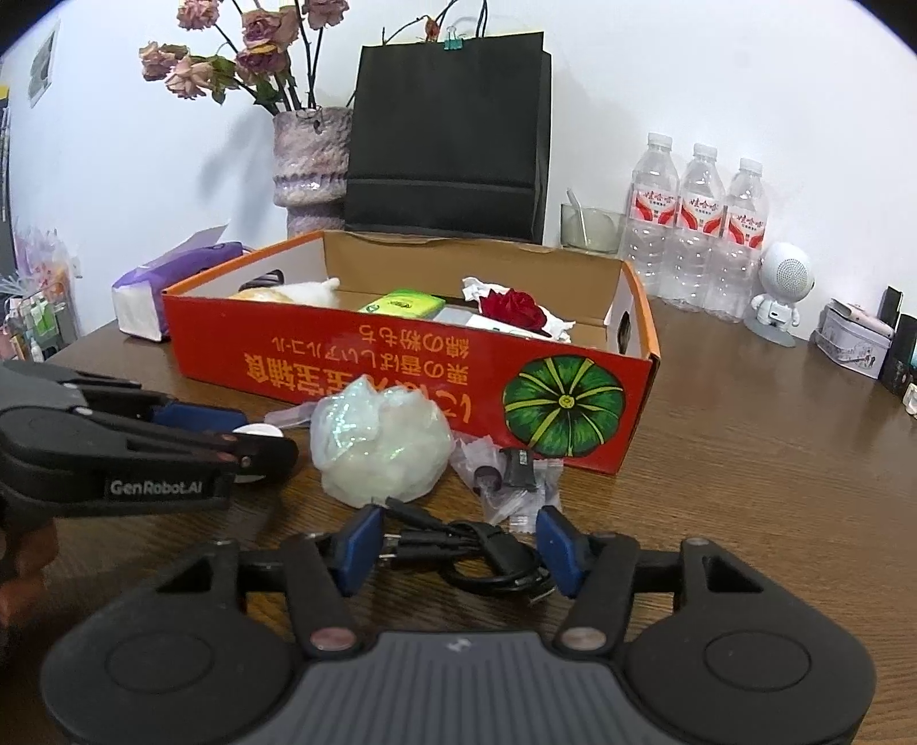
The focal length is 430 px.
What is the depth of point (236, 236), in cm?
75.0
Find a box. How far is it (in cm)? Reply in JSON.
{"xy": [571, 402], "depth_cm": 20.2}
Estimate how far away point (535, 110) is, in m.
0.39
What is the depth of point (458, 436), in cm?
23.1
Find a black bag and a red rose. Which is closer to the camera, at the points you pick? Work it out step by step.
Black bag: pixel (450, 141), depth ≈ 44.4 cm
Red rose: pixel (517, 309), depth ≈ 31.9 cm
Comparison: 31.9 < 44.4
Answer: red rose
